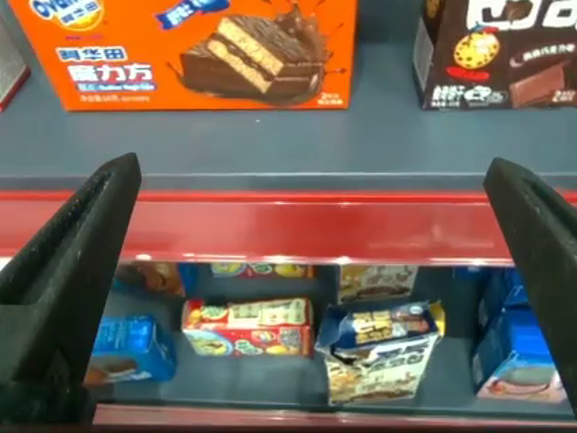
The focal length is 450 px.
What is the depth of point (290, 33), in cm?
22.4
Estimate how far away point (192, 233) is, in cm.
23.1
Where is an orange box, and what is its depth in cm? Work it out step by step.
Pixel: (170, 27)
Edges: (23, 27), (354, 27)
Size in the image = 354 - 23 = 331 px
Real size ≈ 16.7 cm
Depth = focal length × real size / size in the image = 450 × 16.7 / 331 = 22.7 cm
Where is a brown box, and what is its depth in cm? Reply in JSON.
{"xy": [530, 6], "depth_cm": 21.2}
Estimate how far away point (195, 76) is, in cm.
24.6
